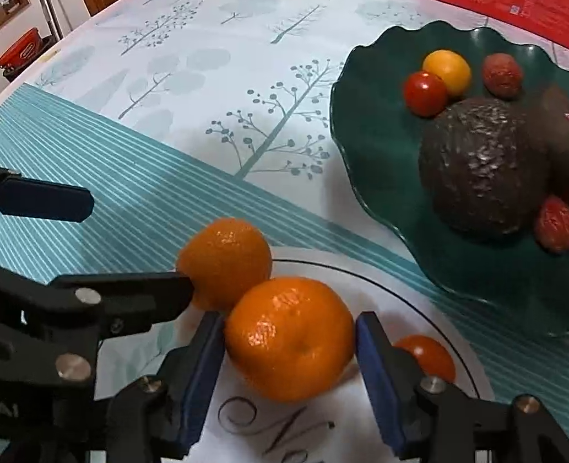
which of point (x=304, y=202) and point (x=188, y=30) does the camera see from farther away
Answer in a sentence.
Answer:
Of point (x=304, y=202) and point (x=188, y=30), the more remote from the camera is point (x=188, y=30).
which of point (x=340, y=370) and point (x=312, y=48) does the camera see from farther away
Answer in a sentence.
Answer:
Of point (x=340, y=370) and point (x=312, y=48), the more remote from the camera is point (x=312, y=48).
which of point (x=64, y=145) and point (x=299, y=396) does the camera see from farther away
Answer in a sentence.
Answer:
Of point (x=64, y=145) and point (x=299, y=396), the more remote from the camera is point (x=64, y=145).
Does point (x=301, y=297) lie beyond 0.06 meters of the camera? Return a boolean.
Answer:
True
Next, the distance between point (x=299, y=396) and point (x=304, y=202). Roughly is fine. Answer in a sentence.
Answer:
Measured point to point, point (x=299, y=396) and point (x=304, y=202) are 0.10 meters apart.
